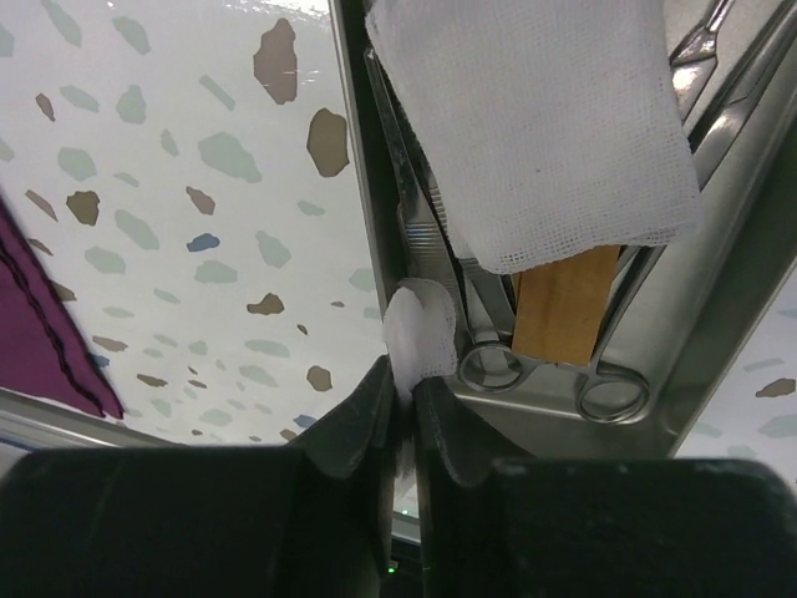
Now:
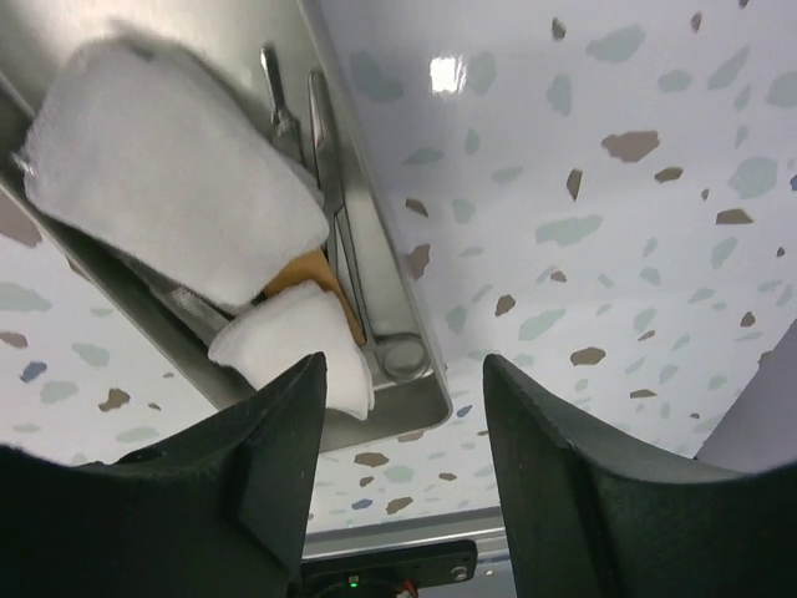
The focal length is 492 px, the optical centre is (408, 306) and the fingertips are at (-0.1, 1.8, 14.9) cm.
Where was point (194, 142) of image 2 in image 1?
[597, 31]
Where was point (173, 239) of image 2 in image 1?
[482, 156]
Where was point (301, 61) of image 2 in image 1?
out of view
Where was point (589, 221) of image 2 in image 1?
out of view
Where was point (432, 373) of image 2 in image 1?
[636, 422]
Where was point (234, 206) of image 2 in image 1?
[575, 145]
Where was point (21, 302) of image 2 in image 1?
[234, 164]
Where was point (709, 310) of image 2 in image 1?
out of view
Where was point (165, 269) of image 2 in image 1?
[443, 190]
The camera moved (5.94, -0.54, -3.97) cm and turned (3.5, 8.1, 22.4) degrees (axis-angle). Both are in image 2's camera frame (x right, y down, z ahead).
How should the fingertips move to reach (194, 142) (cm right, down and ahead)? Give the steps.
Same point in image 1: (597, 31)
Lens distortion: small
With the camera's turn undone = (597, 31) rotated by (-3.5, -8.1, -22.4) degrees = (413, 41)
Disparity in x = 413 - 194 = 219 px
Pixels from centre = 413 - 408 = 5 px
Depth = (focal length * move right - pixels from centre * move ahead) / disparity = (492 * 5.94 - 5 * (-3.97)) / 219 = (2922.48 - (-19.85)) / 219 = 2942.33 / 219 = 13.4 cm
Right of the camera = (x - centre x) * depth / focal length = (194 - 408) * 13.4 / 492 = -5.8 cm
Down from the camera = (y - centre y) * depth / focal length = (142 - 306) * 13.4 / 492 = -4.5 cm
Offset = (right, down, depth) - fingertips = (-5.8, -4.5, 13.4) - (-0.1, 1.8, 14.9) = (-5.7, -6.3, -1.5) cm
Would closing now pinch that exact spot? no
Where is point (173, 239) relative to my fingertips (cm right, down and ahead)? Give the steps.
Same point in image 1: (482, 156)
Lens distortion: small
With the camera's turn undone = (482, 156) rotated by (-3.5, -8.1, -22.4) degrees = (357, 185)
Disparity in x = 357 - 173 = 184 px
Pixels from centre = 357 - 408 = -51 px
Depth = (focal length * move right - pixels from centre * move ahead) / disparity = (492 * 5.94 - (-51) * (-3.97)) / 184 = (2922.48 - 202.47) / 184 = 2720.01 / 184 = 14.8 cm
Right of the camera = (x - centre x) * depth / focal length = (173 - 408) * 14.8 / 492 = -7.1 cm
Down from the camera = (y - centre y) * depth / focal length = (239 - 306) * 14.8 / 492 = -2.0 cm
Offset = (right, down, depth) - fingertips = (-7.1, -2.0, 14.8) - (-0.1, 1.8, 14.9) = (-7.0, -3.8, -0.1) cm
Would closing now pinch that exact spot? no
